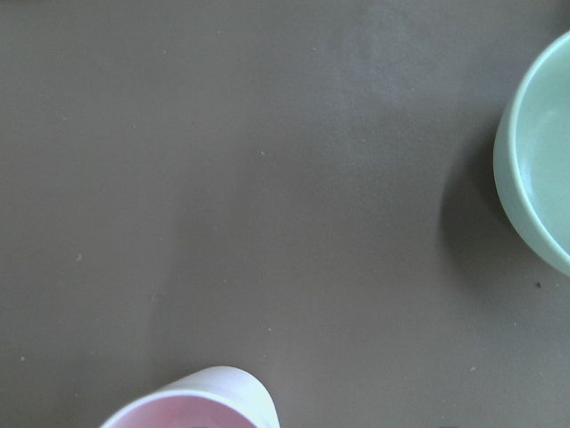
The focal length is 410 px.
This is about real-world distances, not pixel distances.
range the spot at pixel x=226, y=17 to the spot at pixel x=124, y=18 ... 6.3 centimeters
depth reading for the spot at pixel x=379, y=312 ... 22.4 centimeters
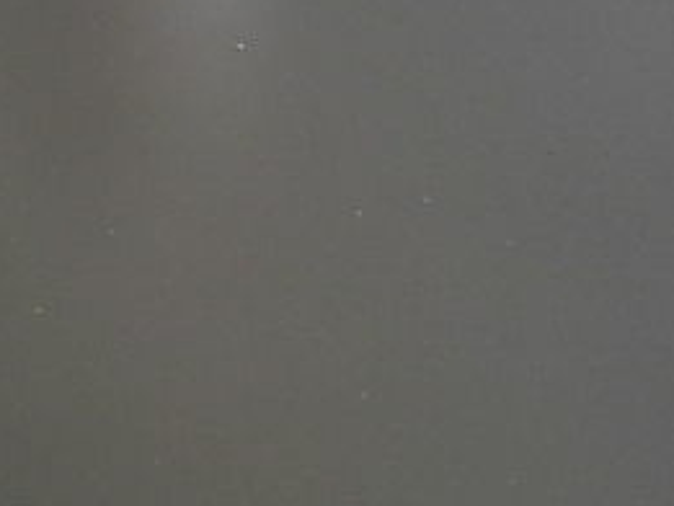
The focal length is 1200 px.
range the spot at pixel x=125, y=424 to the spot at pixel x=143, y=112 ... 9.5 centimeters
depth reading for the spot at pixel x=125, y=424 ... 34.7 centimeters
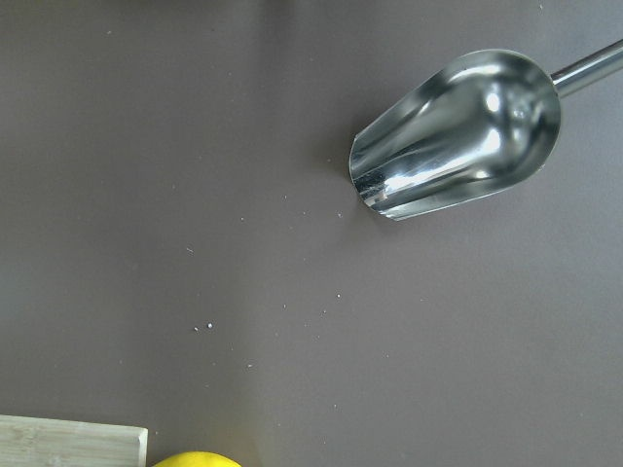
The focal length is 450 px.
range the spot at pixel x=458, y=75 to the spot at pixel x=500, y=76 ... 2.9 centimeters
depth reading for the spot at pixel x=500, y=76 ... 31.2 centimeters
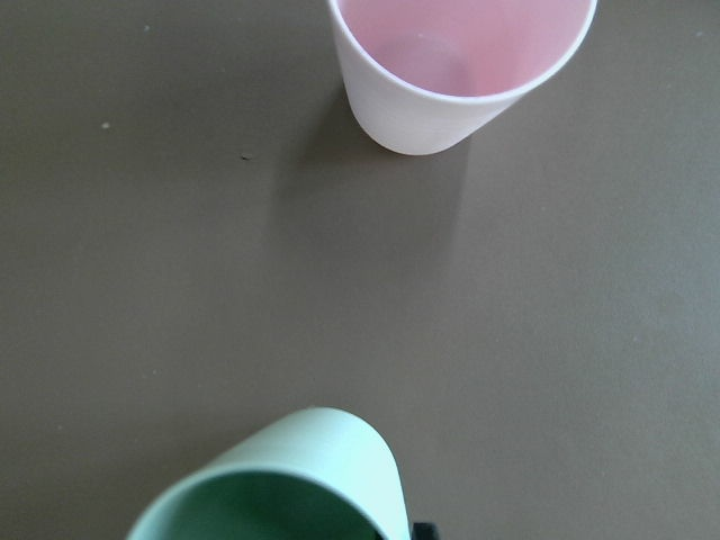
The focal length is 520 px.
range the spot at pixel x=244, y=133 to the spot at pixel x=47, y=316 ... 10.8 centimeters
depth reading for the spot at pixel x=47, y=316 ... 20.6 centimeters
